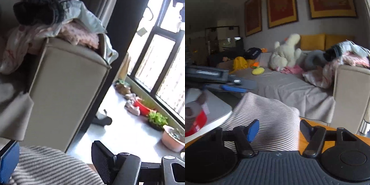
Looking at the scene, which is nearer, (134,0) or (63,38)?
(63,38)

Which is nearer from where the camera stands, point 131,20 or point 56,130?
point 56,130

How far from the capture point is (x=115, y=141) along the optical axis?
5.531ft

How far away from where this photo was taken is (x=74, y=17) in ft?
2.158

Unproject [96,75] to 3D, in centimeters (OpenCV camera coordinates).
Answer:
(1.4, -5.9, 71.4)

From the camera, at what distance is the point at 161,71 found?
301.1cm

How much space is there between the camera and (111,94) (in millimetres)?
2909

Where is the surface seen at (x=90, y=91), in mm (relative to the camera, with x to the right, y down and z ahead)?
(-7, -3, 735)

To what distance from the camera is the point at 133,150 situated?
5.607 feet

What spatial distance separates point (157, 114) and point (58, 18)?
7.134ft

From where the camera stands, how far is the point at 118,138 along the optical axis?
1764 mm

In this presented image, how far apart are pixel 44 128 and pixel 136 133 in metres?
1.510

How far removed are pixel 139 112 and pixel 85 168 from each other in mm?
2394

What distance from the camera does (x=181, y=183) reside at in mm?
74

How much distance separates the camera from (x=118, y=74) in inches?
67.98

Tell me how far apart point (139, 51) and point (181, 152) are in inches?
85.39

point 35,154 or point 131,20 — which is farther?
point 131,20

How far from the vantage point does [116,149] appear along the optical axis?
1.582m

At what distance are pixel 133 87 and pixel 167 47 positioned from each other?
2.854 ft

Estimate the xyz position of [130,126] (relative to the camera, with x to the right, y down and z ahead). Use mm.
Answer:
(414, 355, 2157)

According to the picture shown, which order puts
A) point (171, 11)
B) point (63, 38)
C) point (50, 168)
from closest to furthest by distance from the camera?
point (50, 168), point (63, 38), point (171, 11)

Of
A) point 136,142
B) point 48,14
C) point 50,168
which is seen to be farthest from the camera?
point 136,142

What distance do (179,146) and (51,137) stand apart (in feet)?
5.588
